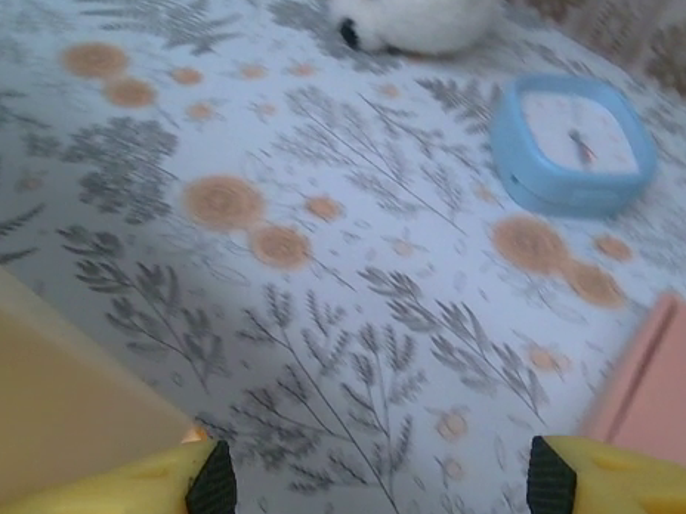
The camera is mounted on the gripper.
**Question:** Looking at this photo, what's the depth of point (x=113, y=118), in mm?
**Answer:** 335 mm

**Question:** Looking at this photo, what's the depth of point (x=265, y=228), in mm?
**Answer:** 300 mm

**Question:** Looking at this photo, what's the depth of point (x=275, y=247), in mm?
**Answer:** 293 mm

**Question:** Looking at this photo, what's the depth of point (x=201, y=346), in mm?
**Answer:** 249 mm

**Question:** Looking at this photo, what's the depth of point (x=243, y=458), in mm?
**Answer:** 221 mm

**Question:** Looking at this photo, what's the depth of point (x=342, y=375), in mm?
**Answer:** 251 mm

